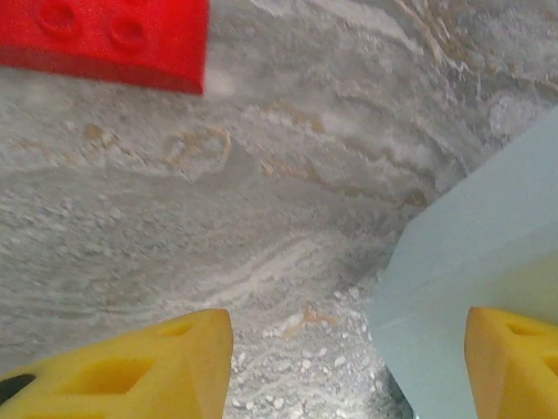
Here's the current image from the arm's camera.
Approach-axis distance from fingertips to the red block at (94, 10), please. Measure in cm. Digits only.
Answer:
5.5
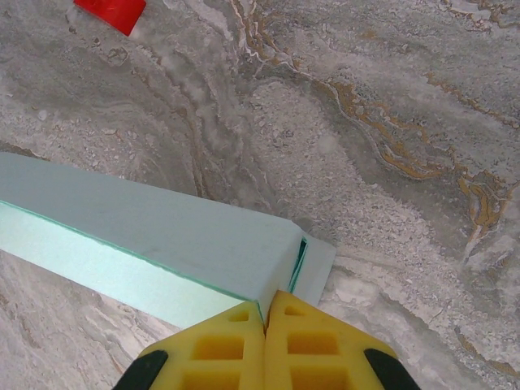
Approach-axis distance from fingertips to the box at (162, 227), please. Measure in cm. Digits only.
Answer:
2.4
